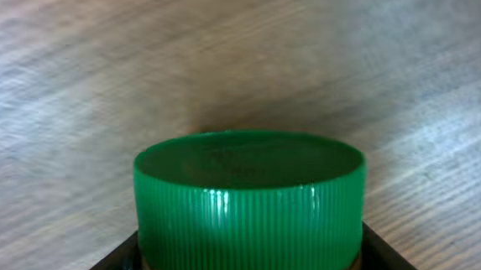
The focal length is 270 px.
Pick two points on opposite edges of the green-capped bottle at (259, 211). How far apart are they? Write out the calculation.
Actual size ≈ 6.1 cm
Endpoints: (137, 211), (362, 211)
Size in the image = 362 - 137 = 225 px
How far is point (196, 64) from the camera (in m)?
0.102
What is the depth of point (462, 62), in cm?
12.4
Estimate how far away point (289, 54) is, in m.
0.107
